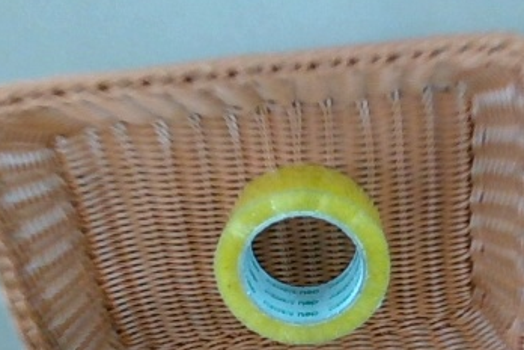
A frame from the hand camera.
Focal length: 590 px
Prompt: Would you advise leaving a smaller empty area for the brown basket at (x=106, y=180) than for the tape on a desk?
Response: no

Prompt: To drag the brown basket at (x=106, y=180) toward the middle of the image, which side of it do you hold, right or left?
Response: right

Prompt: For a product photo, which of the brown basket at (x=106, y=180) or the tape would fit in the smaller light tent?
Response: the tape

